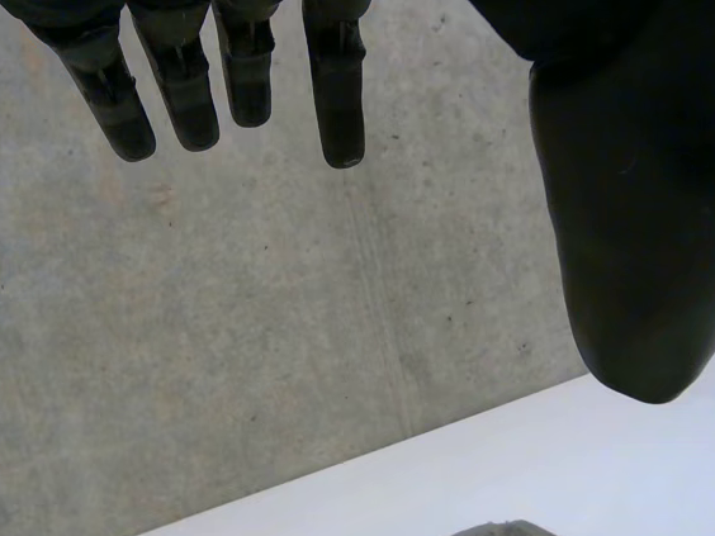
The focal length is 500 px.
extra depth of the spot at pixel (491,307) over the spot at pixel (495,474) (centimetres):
17.7
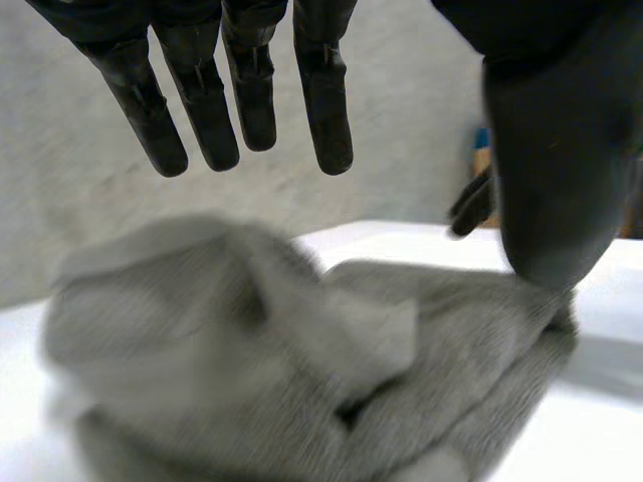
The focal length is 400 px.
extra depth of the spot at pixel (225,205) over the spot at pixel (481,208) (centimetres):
49.5
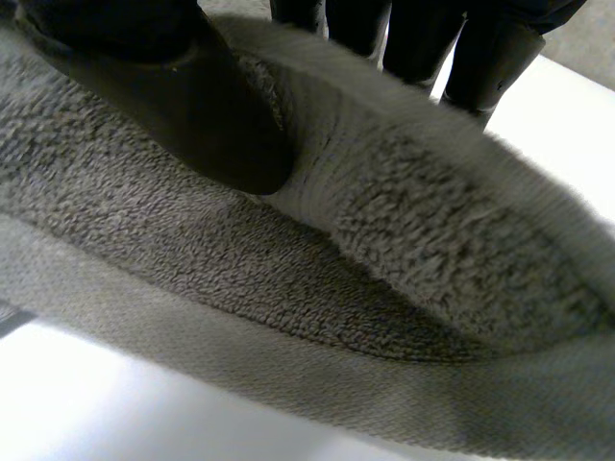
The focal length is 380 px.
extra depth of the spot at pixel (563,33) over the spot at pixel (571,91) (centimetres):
10.1
